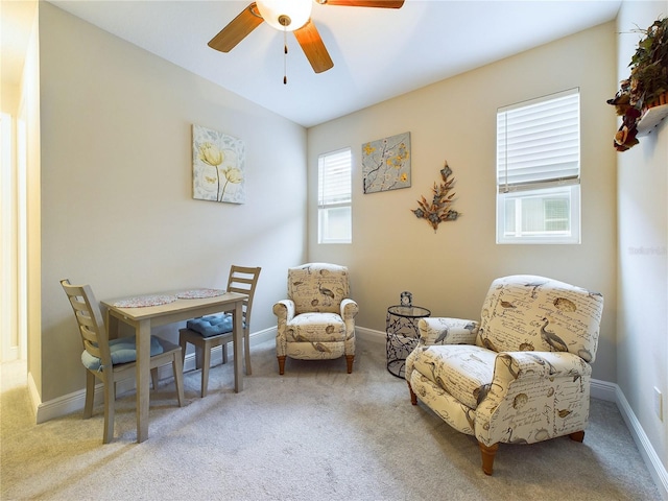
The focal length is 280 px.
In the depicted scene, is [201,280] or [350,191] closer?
[201,280]

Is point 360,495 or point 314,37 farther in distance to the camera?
point 314,37

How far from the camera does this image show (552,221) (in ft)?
7.57

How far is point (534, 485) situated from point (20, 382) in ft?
12.1

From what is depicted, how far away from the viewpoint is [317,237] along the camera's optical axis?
12.5 feet

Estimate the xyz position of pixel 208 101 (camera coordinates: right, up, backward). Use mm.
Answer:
(-1226, 1449, -2768)

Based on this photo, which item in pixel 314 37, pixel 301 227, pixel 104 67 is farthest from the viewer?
pixel 301 227

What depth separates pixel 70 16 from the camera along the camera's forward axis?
198cm

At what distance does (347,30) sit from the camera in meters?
2.13

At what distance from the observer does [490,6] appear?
193 cm

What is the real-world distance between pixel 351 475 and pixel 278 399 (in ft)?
2.85

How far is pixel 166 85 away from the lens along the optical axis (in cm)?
248

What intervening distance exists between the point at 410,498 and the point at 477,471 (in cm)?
41

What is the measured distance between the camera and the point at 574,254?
85.5 inches

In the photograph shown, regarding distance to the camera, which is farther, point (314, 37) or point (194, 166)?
point (194, 166)

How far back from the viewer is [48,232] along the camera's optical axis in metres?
1.88

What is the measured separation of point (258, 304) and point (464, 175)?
2.54 meters

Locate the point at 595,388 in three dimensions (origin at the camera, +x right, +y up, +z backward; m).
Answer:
(1.97, -1.04, -2.14)

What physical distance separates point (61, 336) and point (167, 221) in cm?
109

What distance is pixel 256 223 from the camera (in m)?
3.24

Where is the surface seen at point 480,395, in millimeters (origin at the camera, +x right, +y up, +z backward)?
(754, -743, -1460)

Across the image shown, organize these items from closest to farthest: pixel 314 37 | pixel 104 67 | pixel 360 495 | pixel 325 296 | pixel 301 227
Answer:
pixel 360 495, pixel 314 37, pixel 104 67, pixel 325 296, pixel 301 227

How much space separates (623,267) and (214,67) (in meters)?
3.59
